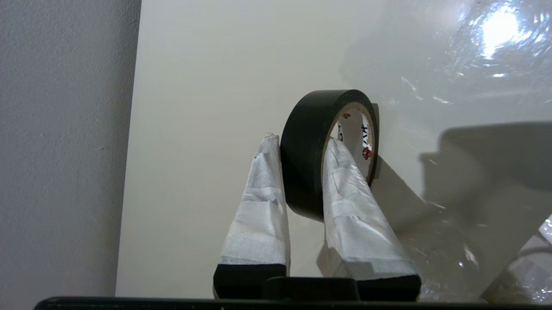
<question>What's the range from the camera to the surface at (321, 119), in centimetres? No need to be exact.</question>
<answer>12</answer>
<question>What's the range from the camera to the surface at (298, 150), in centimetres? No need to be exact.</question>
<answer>12</answer>
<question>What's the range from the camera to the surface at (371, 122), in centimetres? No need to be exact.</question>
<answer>16</answer>
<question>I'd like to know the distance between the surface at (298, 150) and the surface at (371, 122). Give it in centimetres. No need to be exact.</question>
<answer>7</answer>
